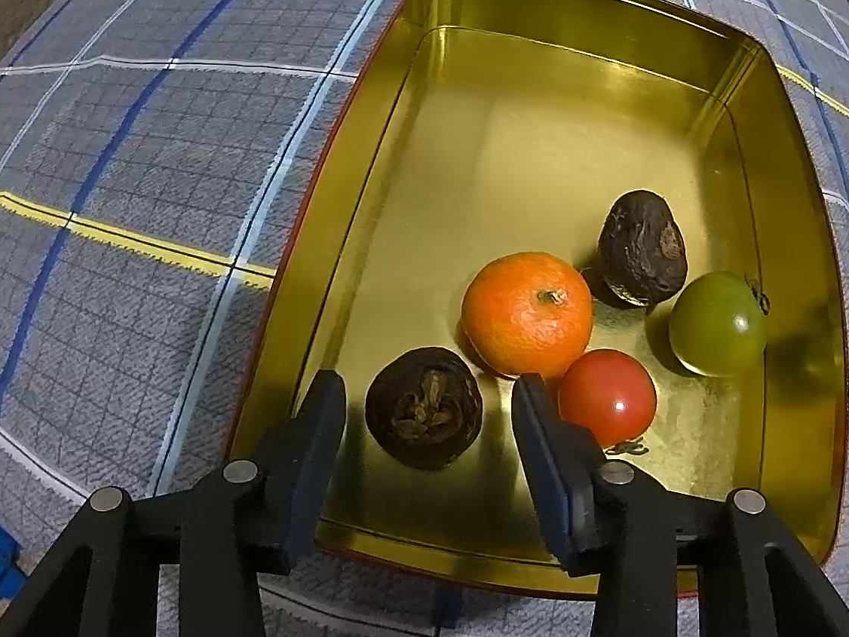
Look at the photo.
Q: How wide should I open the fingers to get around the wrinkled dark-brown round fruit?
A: Approximately 3.4 centimetres
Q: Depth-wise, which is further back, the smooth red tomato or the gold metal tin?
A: The gold metal tin
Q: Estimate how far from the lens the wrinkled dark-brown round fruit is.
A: Approximately 12.4 centimetres
